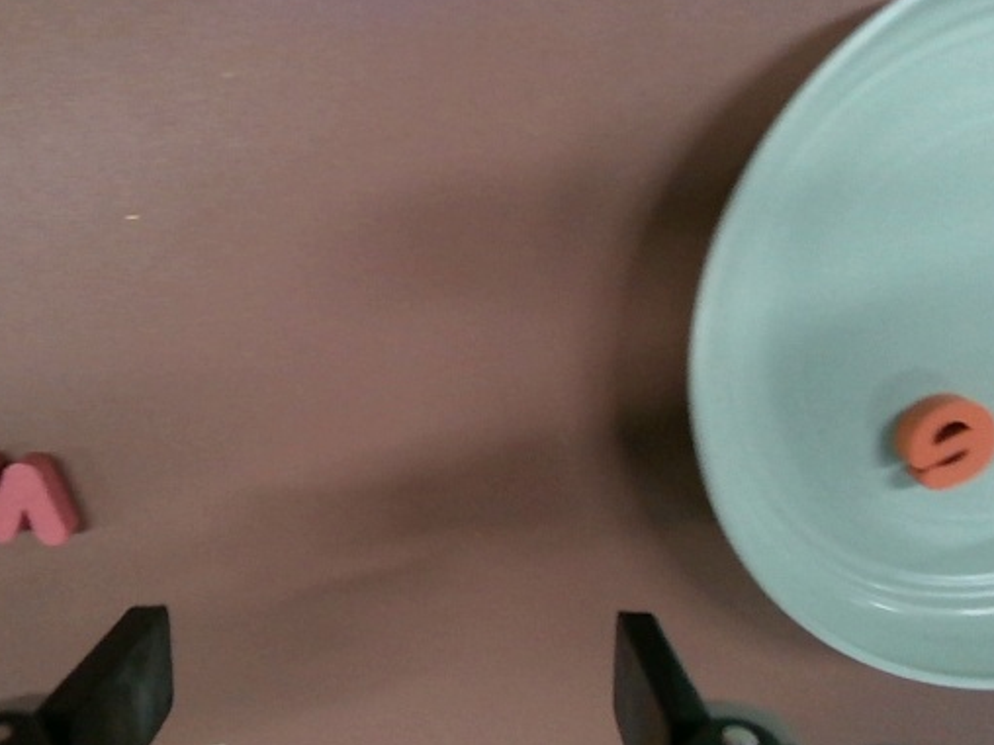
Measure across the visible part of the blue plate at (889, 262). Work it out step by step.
Actual span: about 16.9 cm
Edge pixels: (880, 14), (880, 665)
Span in the image = 665 - 14 = 651 px
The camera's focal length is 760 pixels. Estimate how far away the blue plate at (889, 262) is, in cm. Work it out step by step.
Depth = focal length * actual span / span in the image = 760 * 16.9 / 651 = 19.7 cm
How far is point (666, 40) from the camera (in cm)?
19.0
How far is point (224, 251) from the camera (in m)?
0.20
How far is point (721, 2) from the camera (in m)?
0.19
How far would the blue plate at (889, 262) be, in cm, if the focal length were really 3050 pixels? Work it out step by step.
Depth = focal length * actual span / span in the image = 3050 * 16.9 / 651 = 79.2 cm
